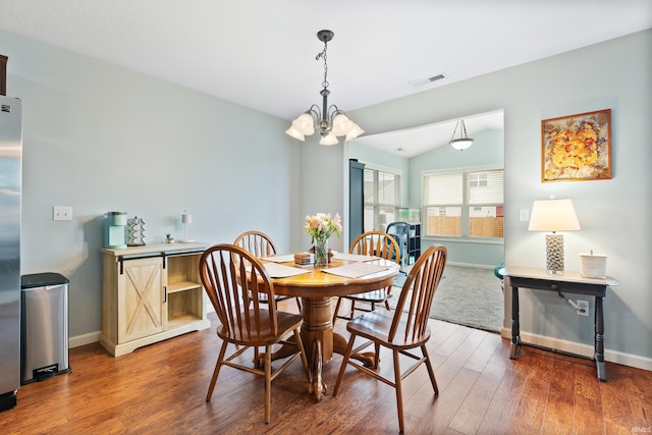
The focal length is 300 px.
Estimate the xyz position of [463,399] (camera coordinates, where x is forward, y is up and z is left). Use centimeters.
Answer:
(188, -112, -84)

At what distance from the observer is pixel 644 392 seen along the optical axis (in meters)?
1.97

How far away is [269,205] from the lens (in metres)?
4.29

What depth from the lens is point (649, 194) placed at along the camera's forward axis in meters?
2.29

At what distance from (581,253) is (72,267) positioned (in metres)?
4.32

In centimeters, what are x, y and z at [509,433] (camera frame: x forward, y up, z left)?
(159, -113, -96)

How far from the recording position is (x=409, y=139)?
21.0 ft

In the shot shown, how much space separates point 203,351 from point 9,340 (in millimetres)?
1198

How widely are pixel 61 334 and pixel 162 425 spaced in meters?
1.19

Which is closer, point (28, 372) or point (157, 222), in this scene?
point (28, 372)

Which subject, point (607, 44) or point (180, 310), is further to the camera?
point (180, 310)

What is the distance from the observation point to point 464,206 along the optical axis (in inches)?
274

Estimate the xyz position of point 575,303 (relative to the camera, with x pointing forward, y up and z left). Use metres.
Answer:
(2.54, -0.71, -2.08)

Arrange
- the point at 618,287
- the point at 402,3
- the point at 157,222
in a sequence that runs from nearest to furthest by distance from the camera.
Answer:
1. the point at 402,3
2. the point at 618,287
3. the point at 157,222

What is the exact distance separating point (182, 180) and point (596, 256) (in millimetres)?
3793

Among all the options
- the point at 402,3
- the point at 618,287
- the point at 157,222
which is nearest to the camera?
the point at 402,3

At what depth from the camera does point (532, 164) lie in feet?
9.07

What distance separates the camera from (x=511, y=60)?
2762mm

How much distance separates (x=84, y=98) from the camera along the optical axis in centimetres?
268

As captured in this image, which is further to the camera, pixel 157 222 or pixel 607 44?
pixel 157 222

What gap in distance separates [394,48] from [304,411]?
2755 millimetres

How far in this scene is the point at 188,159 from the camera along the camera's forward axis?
341 cm

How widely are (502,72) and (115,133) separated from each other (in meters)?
3.73
